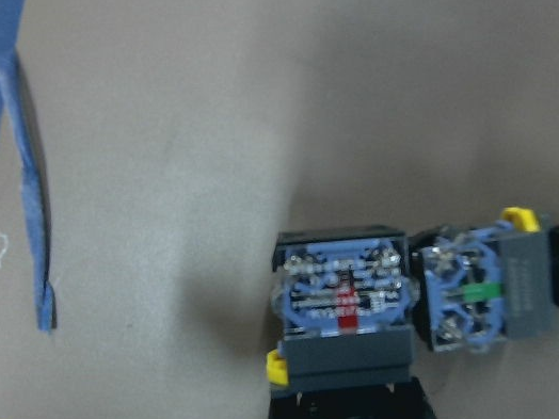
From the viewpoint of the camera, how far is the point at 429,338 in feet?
0.490

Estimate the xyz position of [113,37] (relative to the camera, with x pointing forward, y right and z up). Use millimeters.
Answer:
(167, -54, 56)

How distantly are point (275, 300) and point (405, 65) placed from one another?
0.300 feet

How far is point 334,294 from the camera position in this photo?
0.136 metres

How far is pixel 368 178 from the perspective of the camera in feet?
0.565

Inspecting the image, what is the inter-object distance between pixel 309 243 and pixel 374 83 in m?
0.065

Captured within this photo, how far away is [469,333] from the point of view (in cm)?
14.8

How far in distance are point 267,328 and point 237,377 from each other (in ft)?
0.070

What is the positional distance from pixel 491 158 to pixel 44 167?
0.503 ft

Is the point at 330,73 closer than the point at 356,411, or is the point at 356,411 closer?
the point at 356,411

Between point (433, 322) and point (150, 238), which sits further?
point (150, 238)

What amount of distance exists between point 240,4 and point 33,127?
8.0 centimetres

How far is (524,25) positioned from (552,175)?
53 millimetres

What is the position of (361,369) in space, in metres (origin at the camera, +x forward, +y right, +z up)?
(0.135, 0.023, -0.045)

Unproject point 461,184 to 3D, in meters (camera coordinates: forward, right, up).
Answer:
(0.173, 0.064, 0.009)

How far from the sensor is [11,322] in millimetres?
176

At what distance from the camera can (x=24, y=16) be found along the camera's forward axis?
16.6 cm

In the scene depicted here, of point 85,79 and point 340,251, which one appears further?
point 85,79

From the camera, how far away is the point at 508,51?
16.8cm

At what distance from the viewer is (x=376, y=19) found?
16.7cm

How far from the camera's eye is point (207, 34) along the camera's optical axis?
0.549 feet
